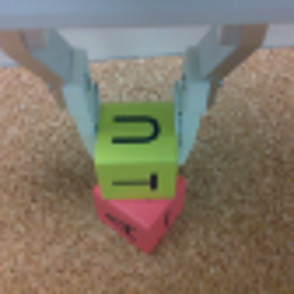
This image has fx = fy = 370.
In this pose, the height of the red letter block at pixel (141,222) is 3.7 centimeters.
